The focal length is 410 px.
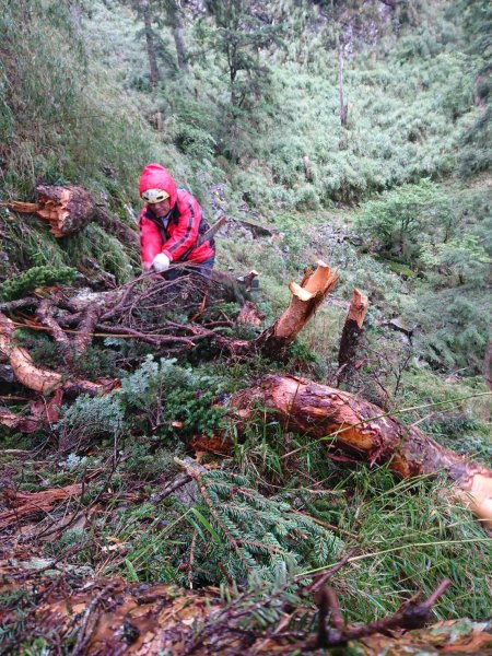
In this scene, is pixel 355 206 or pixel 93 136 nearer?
pixel 93 136

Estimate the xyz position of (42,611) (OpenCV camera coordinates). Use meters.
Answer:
(-0.51, 0.72, 1.03)

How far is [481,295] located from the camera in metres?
8.08

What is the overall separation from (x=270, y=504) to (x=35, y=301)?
8.56 feet

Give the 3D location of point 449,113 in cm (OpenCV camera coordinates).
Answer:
(991, -1044, 1986)

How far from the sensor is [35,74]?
16.8 ft

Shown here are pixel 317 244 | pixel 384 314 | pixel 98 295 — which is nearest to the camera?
pixel 98 295

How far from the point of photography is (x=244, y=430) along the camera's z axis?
7.75 ft

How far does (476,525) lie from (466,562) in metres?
0.32

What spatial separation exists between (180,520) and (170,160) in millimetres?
8447

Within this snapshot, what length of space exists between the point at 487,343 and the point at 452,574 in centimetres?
734

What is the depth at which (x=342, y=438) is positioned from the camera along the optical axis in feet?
7.54

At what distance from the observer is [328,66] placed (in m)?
22.6

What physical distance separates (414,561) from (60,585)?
4.88ft

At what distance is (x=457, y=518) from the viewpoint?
81.6 inches

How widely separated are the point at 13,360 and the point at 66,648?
2402mm

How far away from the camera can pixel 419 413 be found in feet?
11.9

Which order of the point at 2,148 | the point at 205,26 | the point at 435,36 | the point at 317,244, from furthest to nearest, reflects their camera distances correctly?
the point at 435,36, the point at 205,26, the point at 317,244, the point at 2,148

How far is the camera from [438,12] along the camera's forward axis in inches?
928

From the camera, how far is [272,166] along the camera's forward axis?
1631 cm

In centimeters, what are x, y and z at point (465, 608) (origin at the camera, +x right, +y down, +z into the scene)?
(92, 117, 171)

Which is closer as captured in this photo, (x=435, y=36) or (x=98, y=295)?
(x=98, y=295)
